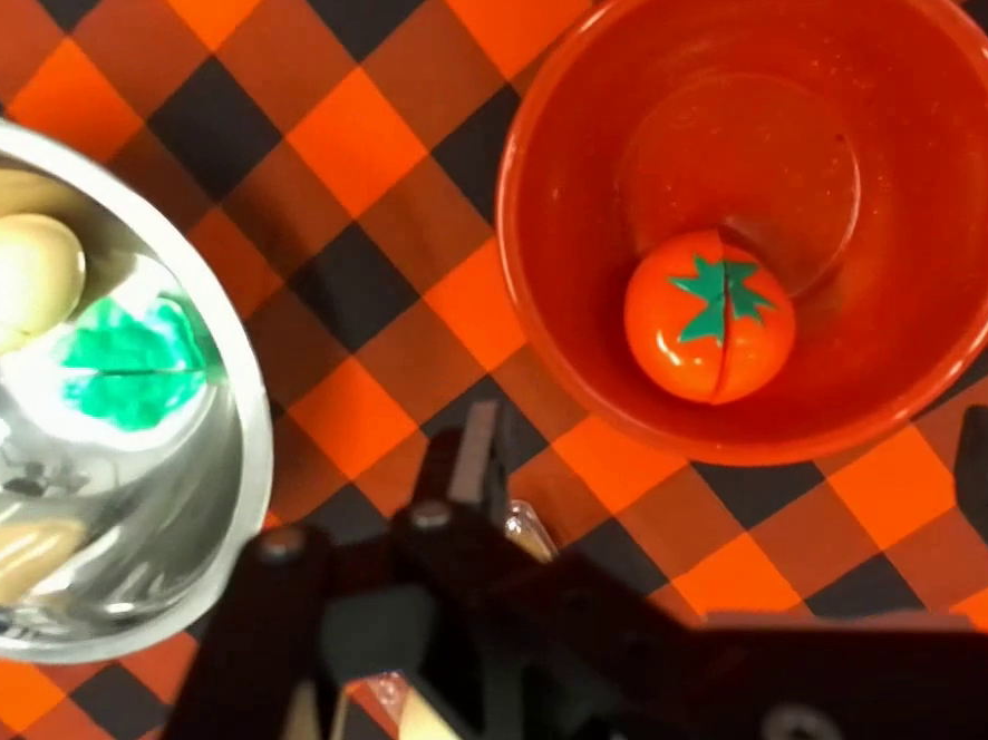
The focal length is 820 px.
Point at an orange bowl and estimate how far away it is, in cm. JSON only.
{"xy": [775, 100], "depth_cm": 29.4}
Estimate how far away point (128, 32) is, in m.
0.31
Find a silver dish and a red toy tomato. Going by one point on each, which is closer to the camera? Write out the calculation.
Silver dish: at (151, 493), depth ≈ 33.9 cm
Red toy tomato: at (710, 325), depth ≈ 27.0 cm
Comparison: 27.0 < 33.9
Closer: red toy tomato
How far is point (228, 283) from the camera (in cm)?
33.6
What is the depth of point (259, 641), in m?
0.09
